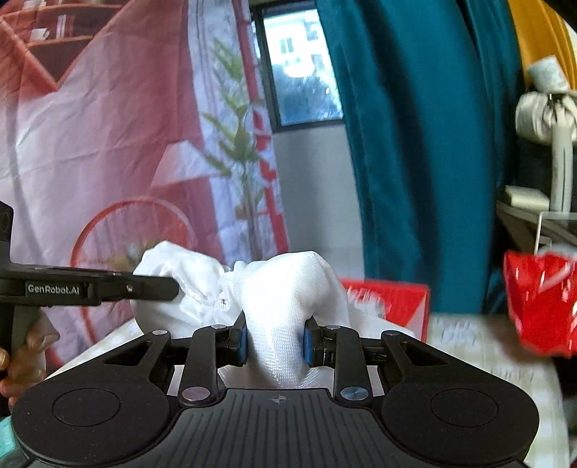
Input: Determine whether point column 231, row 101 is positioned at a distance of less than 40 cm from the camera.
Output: no
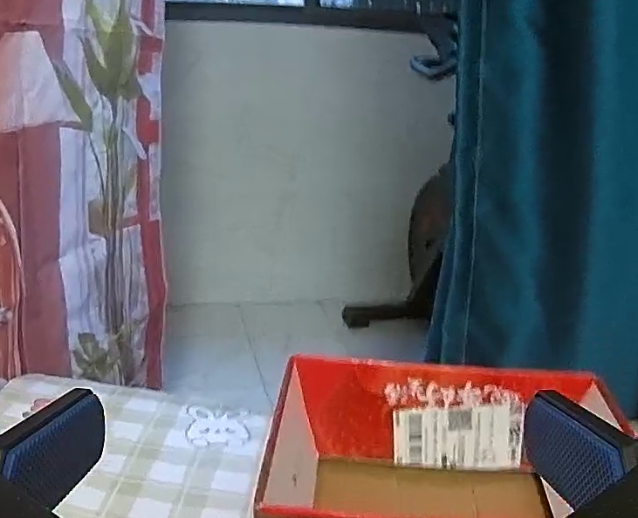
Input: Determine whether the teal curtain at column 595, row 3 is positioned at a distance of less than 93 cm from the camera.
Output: yes
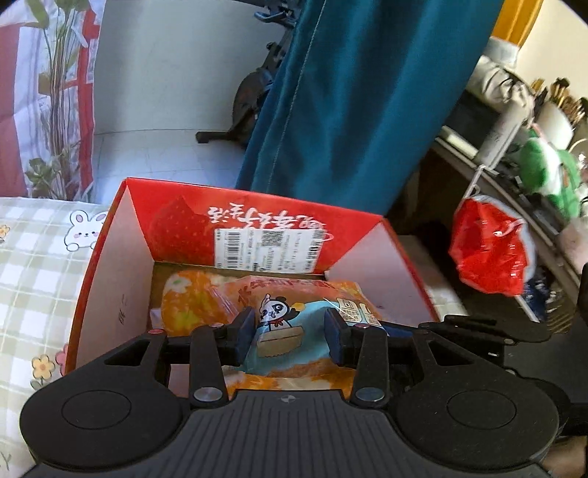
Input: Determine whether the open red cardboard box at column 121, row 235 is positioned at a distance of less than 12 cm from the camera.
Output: no
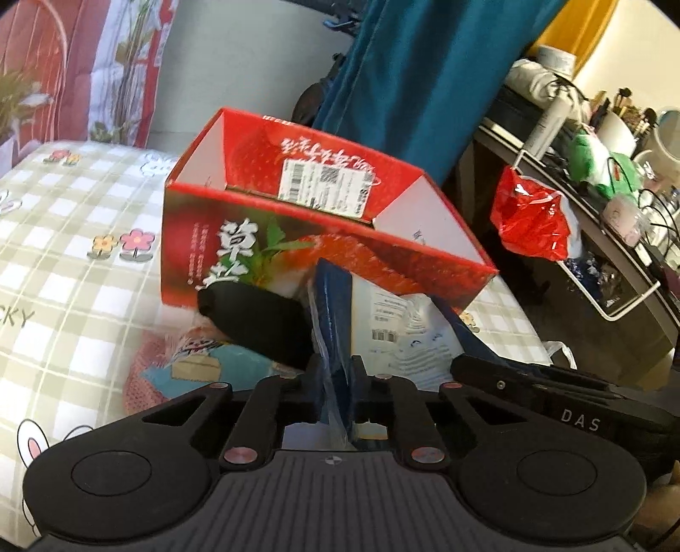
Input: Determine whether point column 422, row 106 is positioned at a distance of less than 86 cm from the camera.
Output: yes
